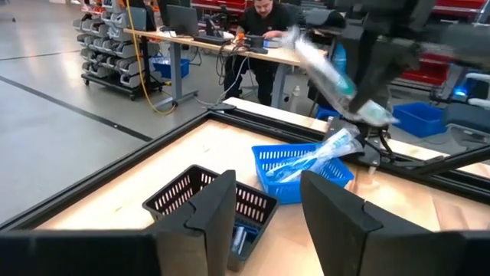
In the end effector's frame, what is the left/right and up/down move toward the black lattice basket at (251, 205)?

0.004 m to the left, 0.165 m down

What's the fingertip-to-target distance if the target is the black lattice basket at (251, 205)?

0.275 m

